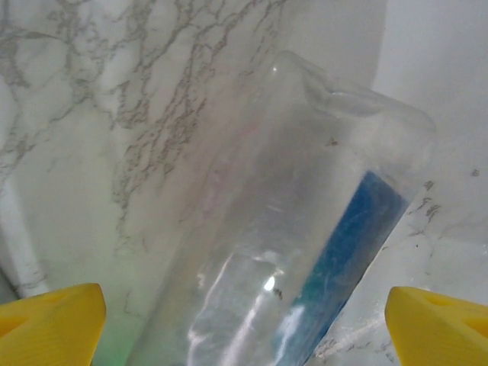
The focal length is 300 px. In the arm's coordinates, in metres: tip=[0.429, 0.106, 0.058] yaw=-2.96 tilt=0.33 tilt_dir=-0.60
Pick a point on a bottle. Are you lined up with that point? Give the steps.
Bottle: at (319, 171)
Spot straight below the gripper: (268, 249)
Gap right in the picture ≈ 0.020 m
Gap up in the picture ≈ 0.036 m
Picture right, in the arm's axes = (cos(yaw), sin(yaw)) = (cos(-2.96), sin(-2.96)) = (-0.984, -0.181)
Picture up, in the arm's axes = (-sin(yaw), cos(yaw)) = (0.181, -0.984)
Move = gap right * picture right + gap up * picture up = 0.020 * (-0.984, -0.181) + 0.036 * (0.181, -0.984) = (-0.013, -0.039) m
New position = tip + move = (0.429, 0.106) + (-0.013, -0.039) = (0.416, 0.067) m
Distance to move = sqrt((-0.013)^2 + (-0.039)^2) = 0.041 m
Lined up (within 0.02 m)? 0.041 >= 0.02, so no
